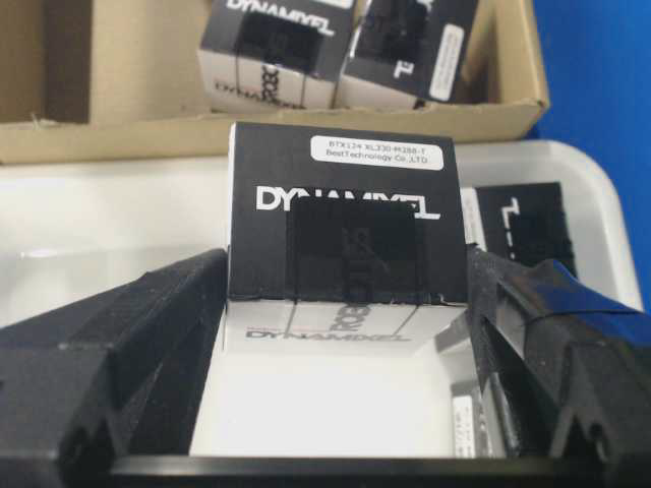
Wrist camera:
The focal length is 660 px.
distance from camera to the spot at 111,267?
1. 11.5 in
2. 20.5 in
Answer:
1
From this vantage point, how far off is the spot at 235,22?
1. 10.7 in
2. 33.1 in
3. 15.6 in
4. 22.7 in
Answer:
1
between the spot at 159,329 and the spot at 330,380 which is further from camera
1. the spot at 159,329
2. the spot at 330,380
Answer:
2
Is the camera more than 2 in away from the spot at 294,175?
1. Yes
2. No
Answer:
1
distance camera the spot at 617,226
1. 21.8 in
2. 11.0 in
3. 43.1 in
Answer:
2
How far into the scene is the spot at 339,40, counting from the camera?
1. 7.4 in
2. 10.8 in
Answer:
2
